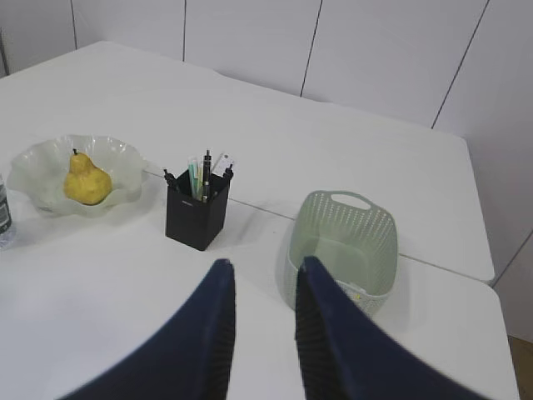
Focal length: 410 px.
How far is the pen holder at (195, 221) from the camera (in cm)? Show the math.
Physical size ~ 9.7 cm
Edges: (166, 206), (225, 215)
Apparent size = sqrt((225 - 166)**2 + (215 - 206)**2) = 60 px
Distance = focal length * physical size / apparent size = 410 * 9.7 / 60 = 66.3 cm
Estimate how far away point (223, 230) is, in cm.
71.1
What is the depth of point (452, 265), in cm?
72.7
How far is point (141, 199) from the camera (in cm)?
74.6
